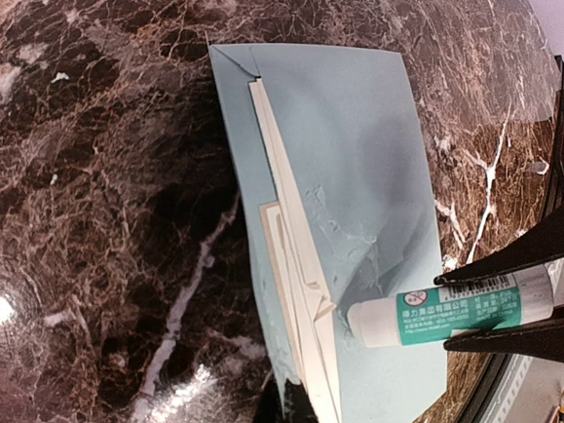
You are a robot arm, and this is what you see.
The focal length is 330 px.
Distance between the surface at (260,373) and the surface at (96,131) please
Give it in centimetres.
11.0 centimetres.
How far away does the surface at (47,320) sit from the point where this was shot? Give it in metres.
0.087 metres.
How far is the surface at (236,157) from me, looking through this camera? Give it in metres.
0.120 metres.
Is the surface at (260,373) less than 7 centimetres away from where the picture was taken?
No.
